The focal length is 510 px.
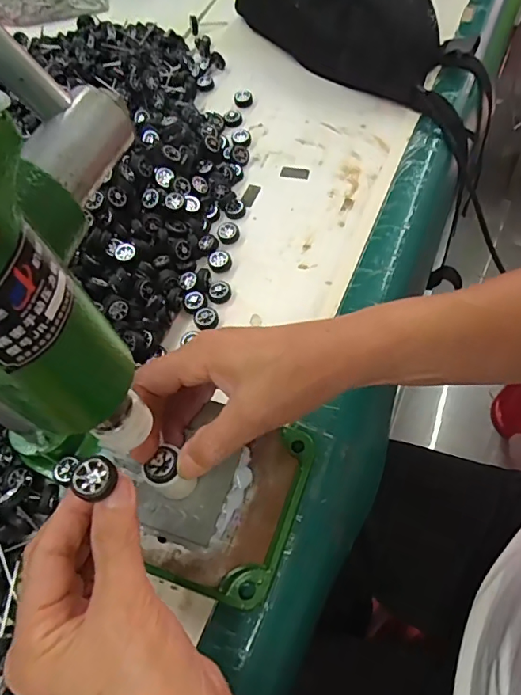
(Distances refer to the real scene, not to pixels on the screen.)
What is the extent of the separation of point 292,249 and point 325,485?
20.8 centimetres

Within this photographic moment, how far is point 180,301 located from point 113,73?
0.28m

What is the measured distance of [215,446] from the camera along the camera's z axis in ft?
0.88

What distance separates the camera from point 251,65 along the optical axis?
1.962 ft

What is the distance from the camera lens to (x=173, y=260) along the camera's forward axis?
0.44 metres

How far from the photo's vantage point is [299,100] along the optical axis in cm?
55.3

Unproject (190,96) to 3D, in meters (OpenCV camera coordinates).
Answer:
(-0.076, -0.277, 0.565)

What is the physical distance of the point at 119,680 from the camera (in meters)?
0.20

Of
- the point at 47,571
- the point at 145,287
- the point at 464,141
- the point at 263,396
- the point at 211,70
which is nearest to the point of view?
the point at 47,571

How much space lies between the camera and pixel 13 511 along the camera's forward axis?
1.101ft

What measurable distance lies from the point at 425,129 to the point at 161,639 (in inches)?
19.20

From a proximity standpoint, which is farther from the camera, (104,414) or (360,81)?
(360,81)

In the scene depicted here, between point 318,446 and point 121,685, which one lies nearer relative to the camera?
point 121,685

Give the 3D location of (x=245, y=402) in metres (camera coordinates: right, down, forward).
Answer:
(-0.008, 0.029, 0.267)

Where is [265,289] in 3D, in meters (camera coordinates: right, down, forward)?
(0.005, -0.049, 0.433)

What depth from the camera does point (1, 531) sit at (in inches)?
12.75

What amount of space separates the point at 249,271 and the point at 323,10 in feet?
0.97

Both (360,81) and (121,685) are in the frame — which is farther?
(360,81)

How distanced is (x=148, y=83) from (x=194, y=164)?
128 mm

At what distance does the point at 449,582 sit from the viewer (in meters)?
0.53

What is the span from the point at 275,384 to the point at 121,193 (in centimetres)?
26.5

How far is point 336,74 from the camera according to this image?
0.54 m

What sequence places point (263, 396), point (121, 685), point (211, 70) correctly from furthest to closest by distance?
point (211, 70) → point (263, 396) → point (121, 685)
